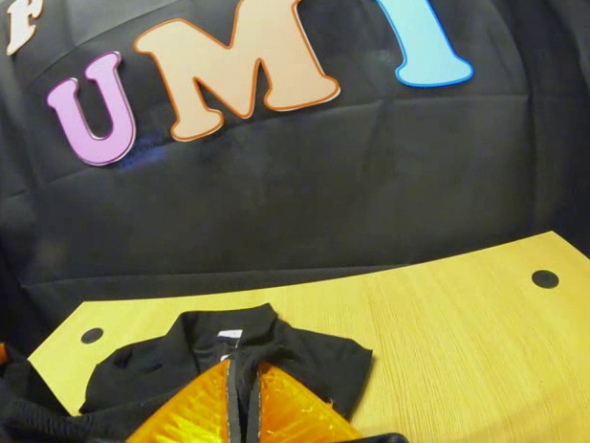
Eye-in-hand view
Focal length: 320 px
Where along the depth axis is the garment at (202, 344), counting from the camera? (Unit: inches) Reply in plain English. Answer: The distance from the camera to the garment at (202, 344) is 17.5 in.
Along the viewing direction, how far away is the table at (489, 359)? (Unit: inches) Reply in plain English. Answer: Measured from the camera, the table at (489, 359) is 12.3 in away.
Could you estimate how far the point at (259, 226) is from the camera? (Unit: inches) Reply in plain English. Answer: The z-distance from the camera to the point at (259, 226) is 27.1 in.
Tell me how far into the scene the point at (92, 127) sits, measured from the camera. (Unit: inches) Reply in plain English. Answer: In camera coordinates, the point at (92, 127) has a depth of 24.8 in.
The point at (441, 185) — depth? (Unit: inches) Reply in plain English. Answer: The point at (441, 185) sits 23.6 in from the camera.
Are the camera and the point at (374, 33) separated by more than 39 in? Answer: No
